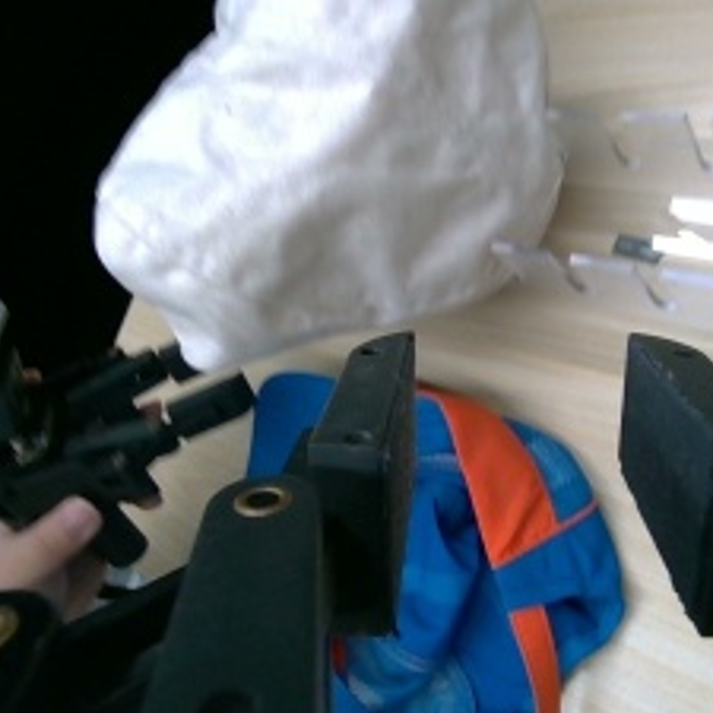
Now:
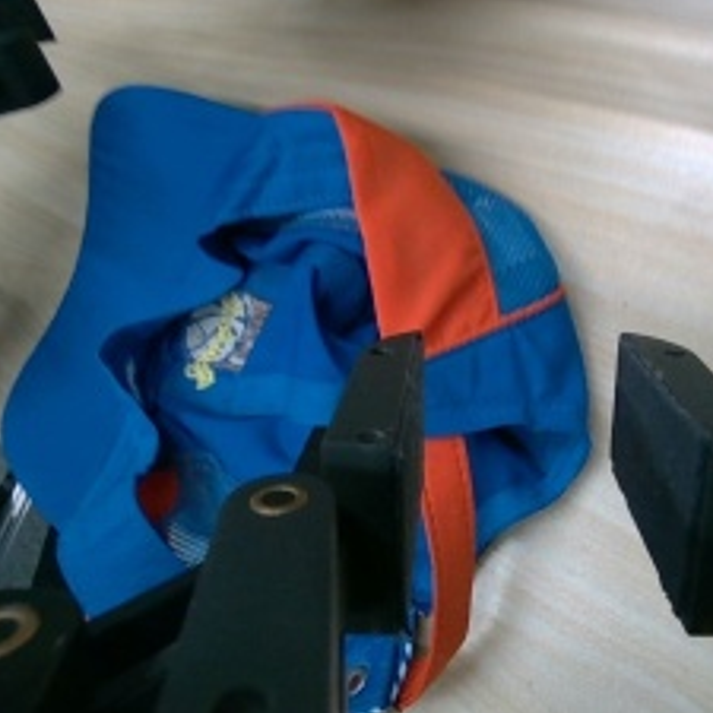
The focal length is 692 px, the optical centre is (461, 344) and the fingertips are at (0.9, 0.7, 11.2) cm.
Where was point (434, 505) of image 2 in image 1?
[530, 652]
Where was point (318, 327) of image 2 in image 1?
[441, 535]
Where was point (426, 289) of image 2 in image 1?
[510, 512]
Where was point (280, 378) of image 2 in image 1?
[415, 567]
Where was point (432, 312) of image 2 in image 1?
[515, 526]
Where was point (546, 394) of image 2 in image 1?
[592, 573]
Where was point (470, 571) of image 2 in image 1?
[557, 694]
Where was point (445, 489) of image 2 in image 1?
[535, 642]
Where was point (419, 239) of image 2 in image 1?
[501, 477]
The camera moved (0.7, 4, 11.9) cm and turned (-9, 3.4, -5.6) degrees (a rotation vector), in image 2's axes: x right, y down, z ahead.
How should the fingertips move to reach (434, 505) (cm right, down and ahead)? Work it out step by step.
Match in image 1: (530, 652)
Lens distortion: small, but there's too little parallax to triangulate reliably
Estimated depth ~ 17.4 cm
Right of the camera = (x - centre x) * depth / focal length = (434 - 461) * 17.4 / 692 = -0.7 cm
Down from the camera = (y - centre y) * depth / focal length = (505 - 344) * 17.4 / 692 = 4.0 cm
From the fingertips = (right, down, depth) - fingertips = (-0.7, 4.0, 17.4) - (0.9, 0.7, 11.2) = (-1.6, 3.3, 6.2) cm
Between the fingers? no
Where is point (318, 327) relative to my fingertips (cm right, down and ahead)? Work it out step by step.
Match in image 1: (441, 535)
Lens distortion: small
With the camera's turn undone = (441, 535) rotated by (9, -3.4, 5.6) degrees = (388, 418)
Disparity in y = 418 - 327 = 91 px
Pixels from centre = 418 - 344 = 74 px
Depth = (focal length * move down - pixels from centre * move ahead) / disparity = (692 * 4 - 74 * 11.9) / 91 = (2768 - 880.6) / 91 = 1887.4 / 91 = 20.7 cm
Right of the camera = (x - centre x) * depth / focal length = (318 - 461) * 20.7 / 692 = -4.3 cm
Down from the camera = (y - centre y) * depth / focal length = (327 - 344) * 20.7 / 692 = -0.5 cm
From the fingertips = (right, down, depth) - fingertips = (-4.3, -0.5, 20.7) - (0.9, 0.7, 11.2) = (-5.2, -1.2, 9.5) cm
Between the fingers? no
